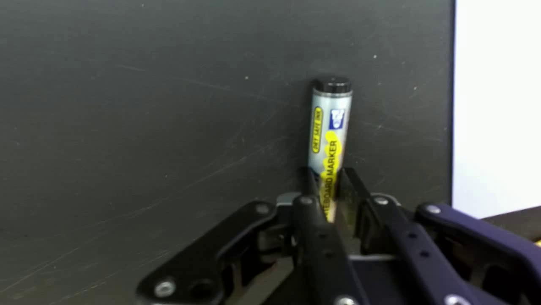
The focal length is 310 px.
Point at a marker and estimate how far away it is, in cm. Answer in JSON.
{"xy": [333, 92], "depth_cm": 14.8}
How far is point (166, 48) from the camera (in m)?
0.15
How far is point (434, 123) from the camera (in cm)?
17.4
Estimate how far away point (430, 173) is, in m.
0.19
